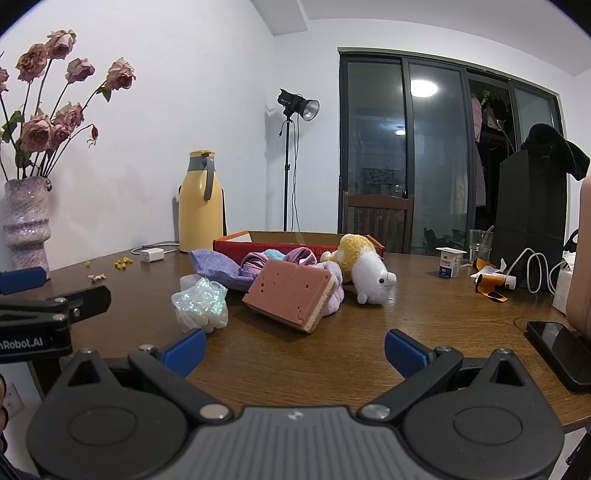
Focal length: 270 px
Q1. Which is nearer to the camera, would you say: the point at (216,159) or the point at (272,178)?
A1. point at (216,159)

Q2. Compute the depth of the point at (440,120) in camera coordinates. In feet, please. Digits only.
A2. 6.2

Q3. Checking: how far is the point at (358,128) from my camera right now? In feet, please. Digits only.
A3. 6.8

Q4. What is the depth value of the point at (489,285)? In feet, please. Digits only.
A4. 1.5

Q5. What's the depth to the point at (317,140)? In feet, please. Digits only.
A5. 6.8

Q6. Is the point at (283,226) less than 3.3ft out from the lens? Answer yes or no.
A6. No.

